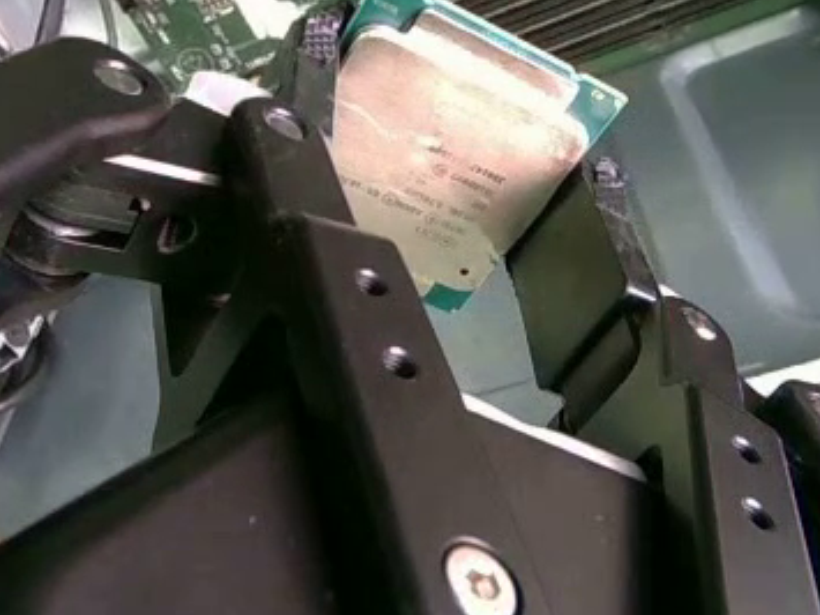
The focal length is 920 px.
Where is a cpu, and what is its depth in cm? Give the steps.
Location: (463, 167)
Edges: (338, 73), (541, 209)
Size in pixels = sqrt((541 - 338)^2 + (209 - 73)^2) = 244 px
Physical size ≈ 4.2 cm
Depth = focal length * physical size / size in pixels = 920 * 4.2 / 244 = 15.8 cm
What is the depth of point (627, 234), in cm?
14.0
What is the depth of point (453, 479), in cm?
7.2
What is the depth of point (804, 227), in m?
0.23
